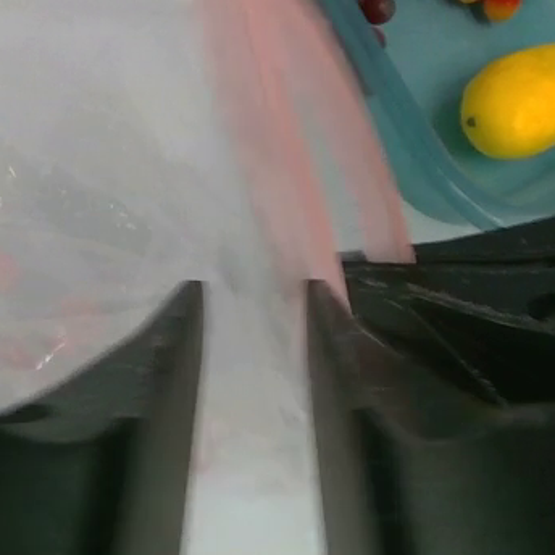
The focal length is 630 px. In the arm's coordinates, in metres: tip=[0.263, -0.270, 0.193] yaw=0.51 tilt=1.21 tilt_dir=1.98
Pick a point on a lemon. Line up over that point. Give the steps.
Lemon: at (533, 95)
Going straight down, the gripper lands at: (155, 363)
Gap right in the picture ≈ 0.203 m
Gap up in the picture ≈ 0.149 m
Picture right, in the arm's axes = (cos(yaw), sin(yaw)) = (cos(0.51), sin(0.51)) = (0.873, 0.488)
Picture up, in the arm's axes = (-sin(yaw), cos(yaw)) = (-0.488, 0.873)
Move = gap right × picture right + gap up × picture up = 0.203 × (0.873, 0.488) + 0.149 × (-0.488, 0.873) = (0.105, 0.229) m
Target = tip + move = (0.263, -0.270) + (0.105, 0.229) = (0.368, -0.041) m
Distance to move = √(0.105² + 0.229²) = 0.252 m
Already lined up (within 0.02 m)? 0.252 ≥ 0.02, so no
